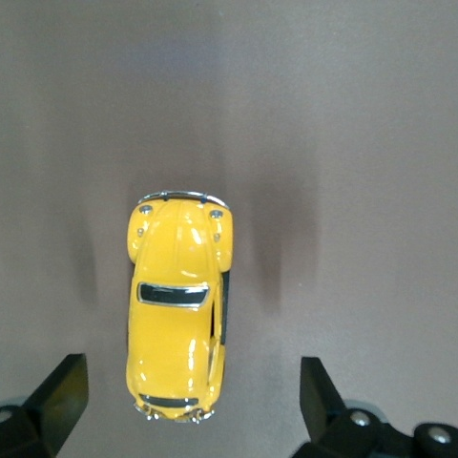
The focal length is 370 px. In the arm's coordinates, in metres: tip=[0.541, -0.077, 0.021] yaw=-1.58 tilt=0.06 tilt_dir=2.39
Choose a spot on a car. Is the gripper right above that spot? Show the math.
Car: at (176, 320)
Going straight down, the gripper lands at: (197, 364)
Error right in the image ≈ -0.007 m
Error up in the image ≈ 0.024 m
Image right, in the arm's axes = (cos(yaw), sin(yaw)) = (cos(-1.58), sin(-1.58)) = (-0.009, -1.000)
Image up, in the arm's axes = (-sin(yaw), cos(yaw)) = (1.000, -0.009)
Move = error right * image right + error up * image up = -0.007 * (-0.009, -1.000) + 0.024 * (1.000, -0.009) = (0.024, 0.007) m
Target = tip + move = (0.541, -0.077) + (0.024, 0.007) = (0.565, -0.070) m
Distance to move = sqrt(0.024^2 + 0.007^2) = 0.025 m
Lined up (within 0.02 m)? 0.025 >= 0.02, so no
